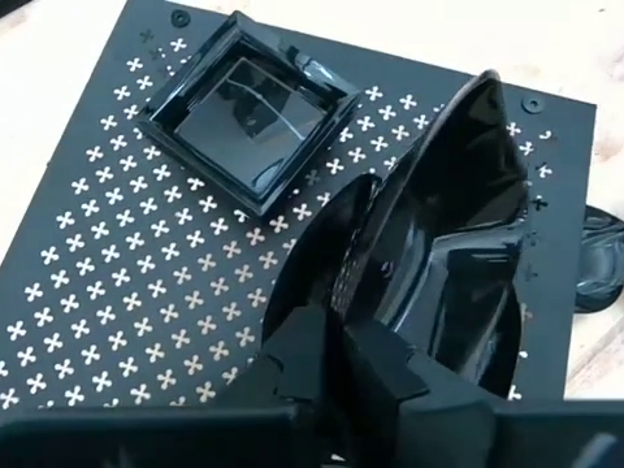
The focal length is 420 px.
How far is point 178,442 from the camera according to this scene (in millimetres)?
35

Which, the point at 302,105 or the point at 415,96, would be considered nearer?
the point at 302,105

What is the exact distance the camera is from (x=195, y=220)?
6.94 inches

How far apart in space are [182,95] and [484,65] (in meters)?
0.317

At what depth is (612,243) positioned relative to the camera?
0.333m

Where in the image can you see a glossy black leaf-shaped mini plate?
[447, 247]

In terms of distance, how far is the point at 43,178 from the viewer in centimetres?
17.7

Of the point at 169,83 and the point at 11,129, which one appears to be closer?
the point at 169,83

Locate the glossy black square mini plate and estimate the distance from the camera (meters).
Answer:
(246, 111), 0.166 meters

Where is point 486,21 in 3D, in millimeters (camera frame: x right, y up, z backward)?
(160, 196, -400)

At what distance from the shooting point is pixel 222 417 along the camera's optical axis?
0.112 feet

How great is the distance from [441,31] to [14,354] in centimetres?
40.7

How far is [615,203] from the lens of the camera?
0.358 m

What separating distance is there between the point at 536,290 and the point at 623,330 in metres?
0.214

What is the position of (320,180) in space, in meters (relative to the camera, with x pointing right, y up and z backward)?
(0.003, 0.023, -0.184)

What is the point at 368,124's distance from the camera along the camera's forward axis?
0.633 ft

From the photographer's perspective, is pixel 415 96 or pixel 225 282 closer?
pixel 225 282

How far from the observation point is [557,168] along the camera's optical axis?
0.634 ft

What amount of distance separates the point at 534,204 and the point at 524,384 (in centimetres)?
7.5
